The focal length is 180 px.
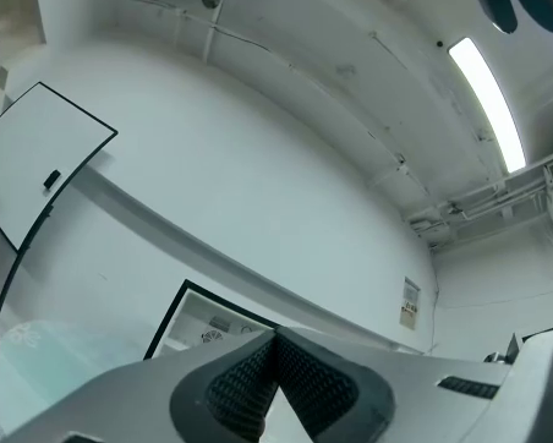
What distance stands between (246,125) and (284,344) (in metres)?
1.697

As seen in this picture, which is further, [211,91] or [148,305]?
[211,91]

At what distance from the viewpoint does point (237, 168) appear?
1320 millimetres

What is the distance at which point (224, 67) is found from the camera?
5.373 ft

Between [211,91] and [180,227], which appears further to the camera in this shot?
[211,91]

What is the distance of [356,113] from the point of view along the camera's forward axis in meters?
1.561

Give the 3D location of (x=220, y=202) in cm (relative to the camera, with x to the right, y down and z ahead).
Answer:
(-36.0, -12.5, 117.4)

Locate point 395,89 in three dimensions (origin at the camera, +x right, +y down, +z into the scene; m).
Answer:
(1.112, -1.269, 1.378)

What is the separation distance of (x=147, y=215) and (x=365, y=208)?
1937 mm

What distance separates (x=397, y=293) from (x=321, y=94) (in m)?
2.158

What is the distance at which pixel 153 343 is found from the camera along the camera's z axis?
16.88 inches

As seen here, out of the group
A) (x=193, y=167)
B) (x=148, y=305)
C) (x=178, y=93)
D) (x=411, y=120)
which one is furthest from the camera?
(x=411, y=120)

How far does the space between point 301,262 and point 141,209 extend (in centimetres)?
114.9

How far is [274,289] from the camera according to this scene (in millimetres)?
1237

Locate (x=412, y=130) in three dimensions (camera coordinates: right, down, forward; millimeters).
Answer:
(1405, -974, 1570)

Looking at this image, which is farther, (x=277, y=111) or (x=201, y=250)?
(x=277, y=111)

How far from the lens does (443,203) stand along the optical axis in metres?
1.694

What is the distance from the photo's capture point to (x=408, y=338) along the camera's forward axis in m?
1.562

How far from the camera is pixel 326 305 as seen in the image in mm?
1255

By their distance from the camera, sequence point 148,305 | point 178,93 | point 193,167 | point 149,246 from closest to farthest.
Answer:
point 148,305 < point 149,246 < point 193,167 < point 178,93

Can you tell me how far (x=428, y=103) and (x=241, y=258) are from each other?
2163mm

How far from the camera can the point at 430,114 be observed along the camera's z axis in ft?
4.491

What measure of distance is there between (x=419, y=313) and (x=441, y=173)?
1.727 meters
